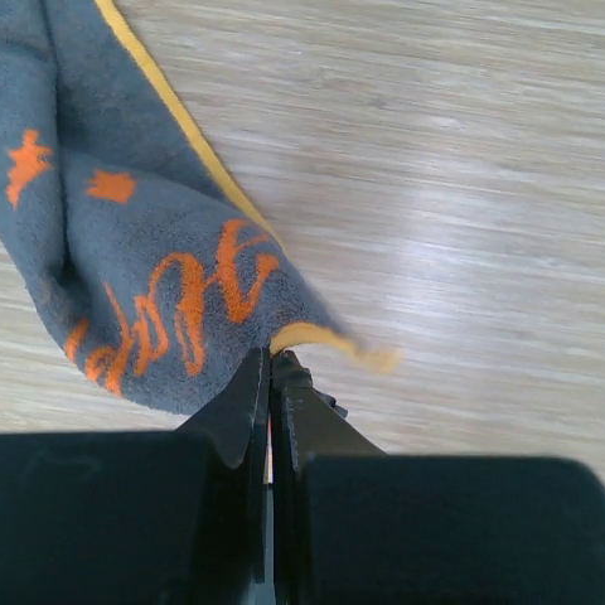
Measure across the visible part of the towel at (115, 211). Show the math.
True size ≈ 12.4 cm
Edges: (25, 284), (206, 139)
Size in the image = sqrt((206 - 25)^2 + (284 - 139)^2) = 232 px
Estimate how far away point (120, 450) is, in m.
0.035
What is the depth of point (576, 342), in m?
0.298
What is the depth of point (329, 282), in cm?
29.6
